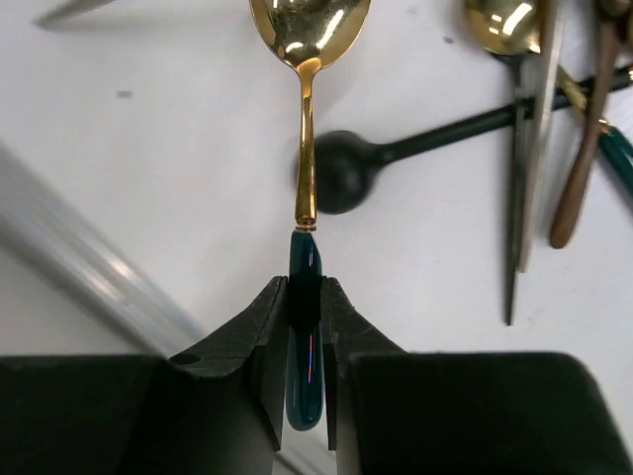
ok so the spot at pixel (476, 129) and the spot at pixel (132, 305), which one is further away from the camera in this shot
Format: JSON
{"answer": "spot at pixel (132, 305)"}
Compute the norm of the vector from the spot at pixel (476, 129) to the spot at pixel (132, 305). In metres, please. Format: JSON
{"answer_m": 0.278}
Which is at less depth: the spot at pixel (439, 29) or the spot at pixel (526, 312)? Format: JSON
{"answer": "spot at pixel (439, 29)"}
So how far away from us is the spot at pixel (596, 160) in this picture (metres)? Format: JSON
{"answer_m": 0.199}
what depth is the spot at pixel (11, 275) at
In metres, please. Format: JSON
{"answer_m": 0.320}
